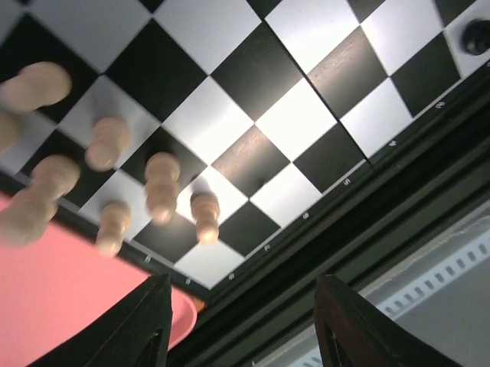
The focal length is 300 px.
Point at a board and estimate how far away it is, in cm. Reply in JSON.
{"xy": [278, 101], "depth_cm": 14.5}
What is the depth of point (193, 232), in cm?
17.5
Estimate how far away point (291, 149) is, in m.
0.160
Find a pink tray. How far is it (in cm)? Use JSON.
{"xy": [58, 284], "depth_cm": 19.0}
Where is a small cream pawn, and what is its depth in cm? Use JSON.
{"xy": [111, 137], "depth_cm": 12.0}
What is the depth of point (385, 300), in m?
0.271
